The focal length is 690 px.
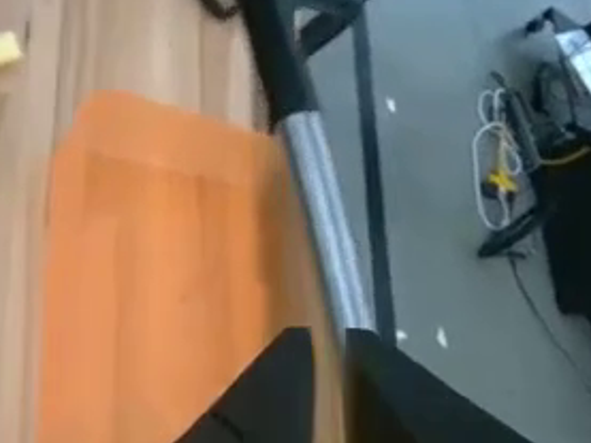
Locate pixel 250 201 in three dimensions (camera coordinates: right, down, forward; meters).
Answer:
(-0.035, -0.015, 0.543)

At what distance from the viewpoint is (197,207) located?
0.509 meters

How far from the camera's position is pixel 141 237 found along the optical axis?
472 mm

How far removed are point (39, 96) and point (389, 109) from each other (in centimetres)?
180.2

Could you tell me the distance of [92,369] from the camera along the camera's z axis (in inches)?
16.59

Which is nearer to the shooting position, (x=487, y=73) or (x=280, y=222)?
(x=280, y=222)

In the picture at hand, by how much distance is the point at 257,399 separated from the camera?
77 millimetres

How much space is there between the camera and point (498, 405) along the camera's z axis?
2.085m

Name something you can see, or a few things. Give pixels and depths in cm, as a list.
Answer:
- silver shaft (333,258): 21.2 cm

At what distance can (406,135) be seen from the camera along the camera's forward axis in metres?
2.191

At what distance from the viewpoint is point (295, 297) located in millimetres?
508

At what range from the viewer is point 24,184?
1.401ft

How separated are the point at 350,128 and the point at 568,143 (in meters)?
0.993

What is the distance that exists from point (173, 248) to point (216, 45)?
184mm

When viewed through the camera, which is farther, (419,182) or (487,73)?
(487,73)

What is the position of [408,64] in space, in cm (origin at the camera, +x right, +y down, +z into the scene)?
(37.2, -51.7, 232.1)

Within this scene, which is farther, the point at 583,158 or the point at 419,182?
the point at 583,158

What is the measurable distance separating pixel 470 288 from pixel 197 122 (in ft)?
6.039
